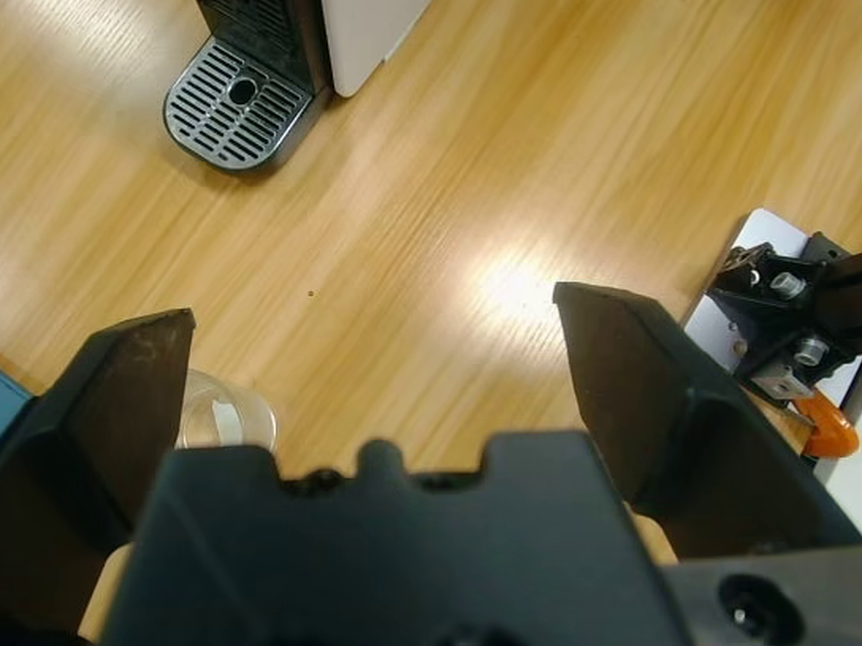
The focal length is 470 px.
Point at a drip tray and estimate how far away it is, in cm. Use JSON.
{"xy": [233, 111], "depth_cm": 30.9}
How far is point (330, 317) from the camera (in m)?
0.318
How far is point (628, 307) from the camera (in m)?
0.093
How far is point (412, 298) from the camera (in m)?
0.318
